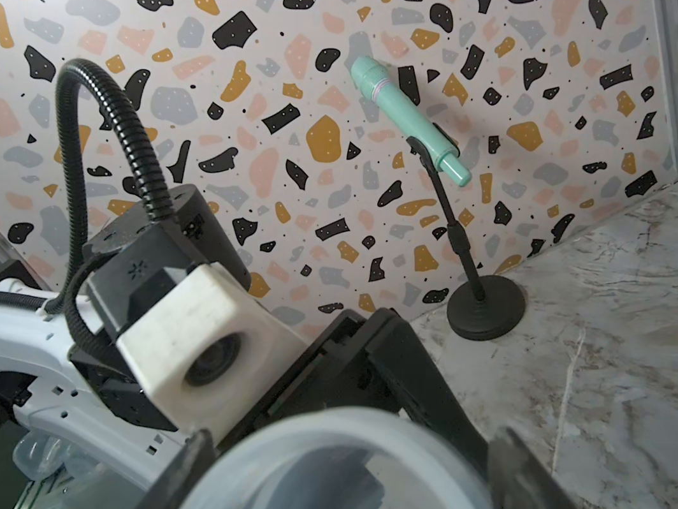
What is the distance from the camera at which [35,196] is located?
0.620 metres

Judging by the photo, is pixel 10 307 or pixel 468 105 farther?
pixel 468 105

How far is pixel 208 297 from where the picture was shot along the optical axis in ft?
0.397

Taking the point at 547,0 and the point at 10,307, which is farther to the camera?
the point at 547,0

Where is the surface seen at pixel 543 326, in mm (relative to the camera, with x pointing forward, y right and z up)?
(579, 278, -89)

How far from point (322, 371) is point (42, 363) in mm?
260

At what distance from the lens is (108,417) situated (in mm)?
414

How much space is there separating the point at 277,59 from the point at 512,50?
34.6 centimetres

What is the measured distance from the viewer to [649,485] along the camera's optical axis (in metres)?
0.401

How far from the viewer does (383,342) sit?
170 mm

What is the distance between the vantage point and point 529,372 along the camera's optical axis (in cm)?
54.2

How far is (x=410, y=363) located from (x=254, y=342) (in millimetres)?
67

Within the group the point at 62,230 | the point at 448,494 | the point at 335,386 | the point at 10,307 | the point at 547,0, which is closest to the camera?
the point at 448,494

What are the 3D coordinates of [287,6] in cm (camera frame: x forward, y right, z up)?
(55.3, -6.9, 31.4)

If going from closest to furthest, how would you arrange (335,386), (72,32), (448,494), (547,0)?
(448,494) < (335,386) < (72,32) < (547,0)

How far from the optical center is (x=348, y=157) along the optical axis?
2.136 feet

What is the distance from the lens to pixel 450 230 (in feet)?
1.904

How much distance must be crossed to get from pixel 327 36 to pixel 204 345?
1.806 feet

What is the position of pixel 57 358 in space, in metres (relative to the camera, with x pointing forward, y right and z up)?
(0.309, -0.192, -0.065)

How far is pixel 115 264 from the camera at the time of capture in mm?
131

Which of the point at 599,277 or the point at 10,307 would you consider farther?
the point at 599,277

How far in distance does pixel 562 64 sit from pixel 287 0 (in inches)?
16.58

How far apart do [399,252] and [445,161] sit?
10.93 inches
